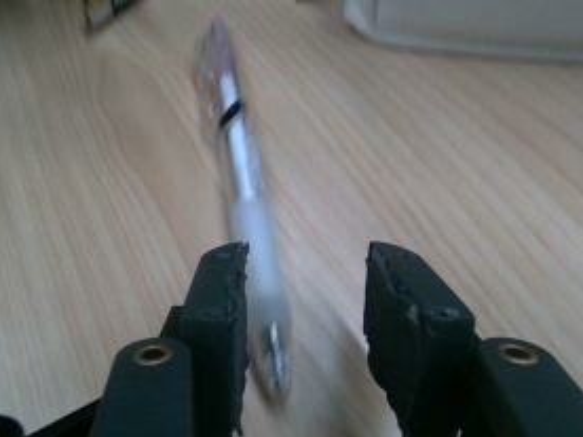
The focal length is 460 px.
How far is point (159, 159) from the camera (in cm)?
15.1
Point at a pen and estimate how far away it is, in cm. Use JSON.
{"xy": [246, 201], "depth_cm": 13.9}
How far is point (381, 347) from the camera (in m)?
0.09
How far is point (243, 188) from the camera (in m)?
0.14
